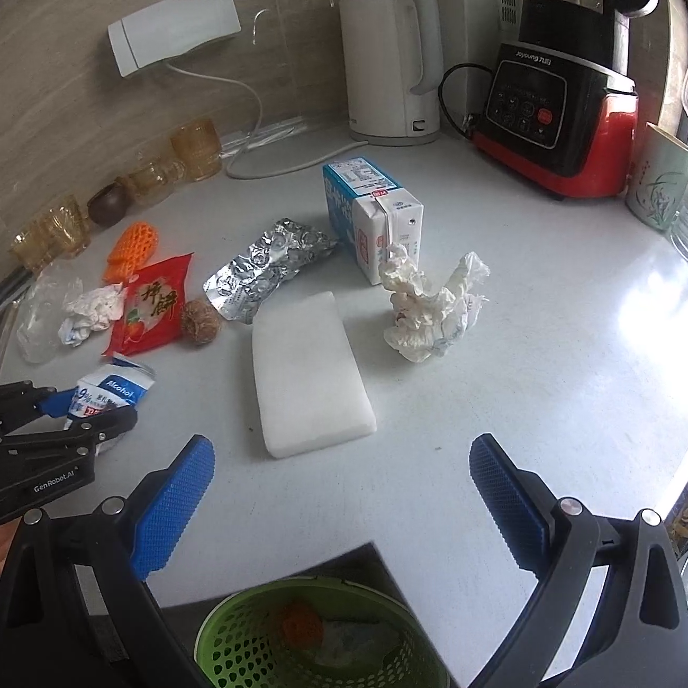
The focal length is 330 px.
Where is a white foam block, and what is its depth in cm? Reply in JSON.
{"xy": [307, 370], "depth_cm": 19.0}
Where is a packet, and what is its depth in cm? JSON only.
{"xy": [112, 389], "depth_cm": 18.4}
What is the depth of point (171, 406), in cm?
21.1
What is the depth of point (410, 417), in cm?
18.7
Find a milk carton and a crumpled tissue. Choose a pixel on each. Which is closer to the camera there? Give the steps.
Milk carton: at (373, 223), depth ≈ 20.1 cm
Crumpled tissue: at (432, 313), depth ≈ 17.6 cm
Comparison: 17.6 < 20.1
Answer: crumpled tissue
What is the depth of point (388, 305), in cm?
23.7
